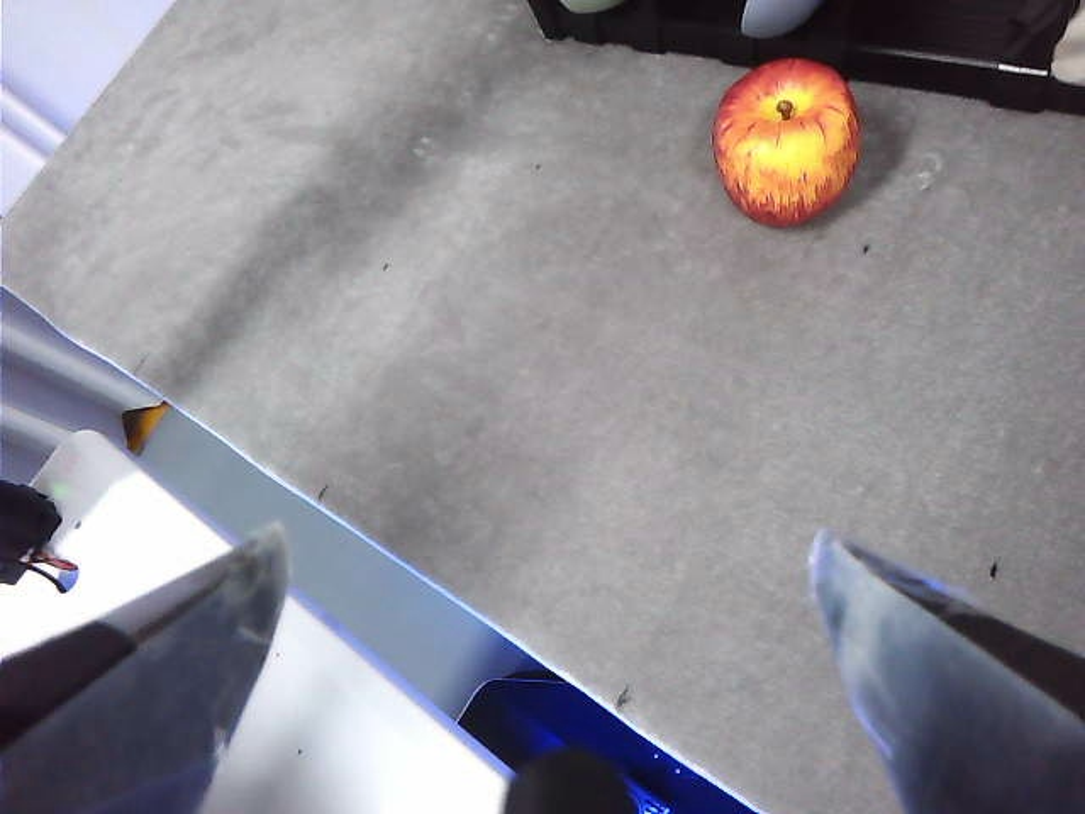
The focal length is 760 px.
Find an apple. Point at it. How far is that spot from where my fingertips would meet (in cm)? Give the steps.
Where the fingertips would meet: at (555, 552), depth ≈ 13.4 cm
Apple: at (785, 131), depth ≈ 35.3 cm
Forward = object depth − fingertip depth = 35.3 − 13.4 = 21.9 cm
Right of the fingertips ≈ 10.6 cm
Down from the fingertips ≈ -15.2 cm
Total distance = √(forward² + right² + down²) = √(21.9² + 10.6² + (-15.2)²) = 28.7 cm
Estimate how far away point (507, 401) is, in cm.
43.0
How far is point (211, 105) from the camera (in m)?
0.682
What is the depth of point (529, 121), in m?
0.517
